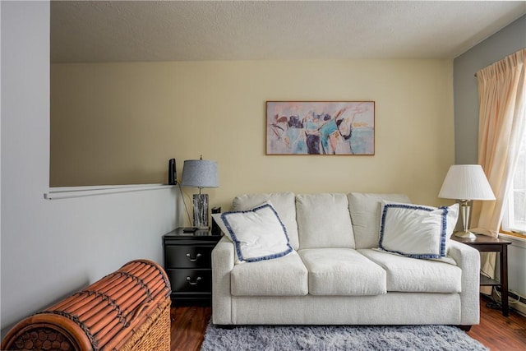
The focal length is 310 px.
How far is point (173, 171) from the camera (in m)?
3.32
